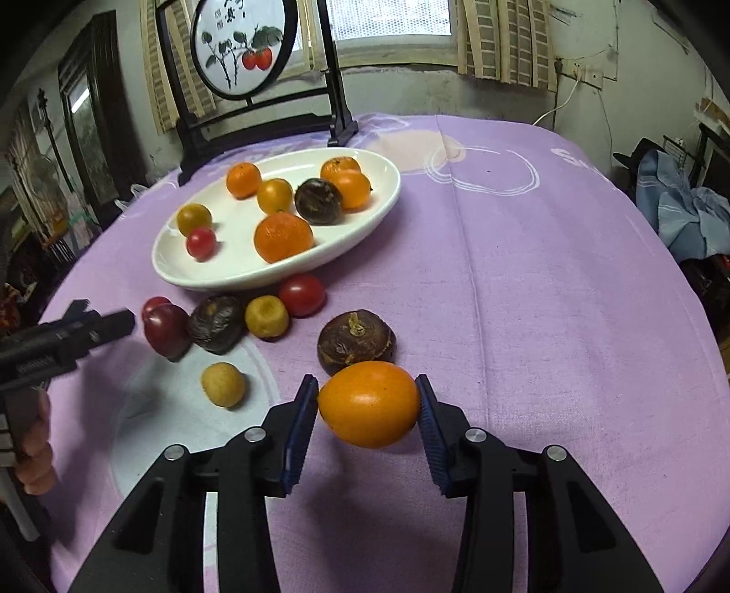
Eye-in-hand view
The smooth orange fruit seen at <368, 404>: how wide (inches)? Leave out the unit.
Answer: 1.5
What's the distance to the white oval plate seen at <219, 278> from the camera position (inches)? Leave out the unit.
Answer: 6.4
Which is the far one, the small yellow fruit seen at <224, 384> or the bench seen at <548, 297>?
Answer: bench
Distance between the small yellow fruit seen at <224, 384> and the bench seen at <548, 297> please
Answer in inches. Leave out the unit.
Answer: 8.3
